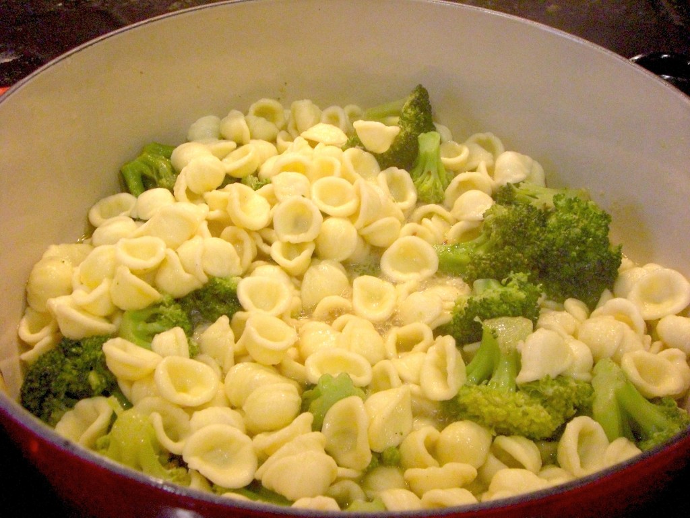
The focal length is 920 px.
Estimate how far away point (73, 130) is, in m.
0.372
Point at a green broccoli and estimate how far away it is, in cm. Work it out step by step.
Pixel: (504, 390)
Edge pixels: (473, 357), (563, 424)
Apparent size = sqrt((563 - 473)^2 + (424 - 357)^2) = 112 px
Physical size ≈ 3.7 cm
Depth = focal length * physical size / apparent size = 920 * 3.7 / 112 = 30.4 cm
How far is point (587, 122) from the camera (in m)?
0.397
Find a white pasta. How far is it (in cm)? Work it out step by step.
Pixel: (389, 417)
Edge pixels: (379, 451), (397, 387)
Apparent size = sqrt((397 - 379)^2 + (451 - 387)^2) = 66 px
Physical size ≈ 2.2 cm
Depth = focal length * physical size / apparent size = 920 * 2.2 / 66 = 30.7 cm
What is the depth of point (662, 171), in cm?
36.9
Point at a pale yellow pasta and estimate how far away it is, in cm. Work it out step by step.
Pixel: (299, 467)
Edge pixels: (261, 482), (331, 456)
Apparent size = sqrt((331 - 261)^2 + (482 - 456)^2) = 75 px
Physical size ≈ 2.3 cm
Depth = focal length * physical size / apparent size = 920 * 2.3 / 75 = 28.2 cm
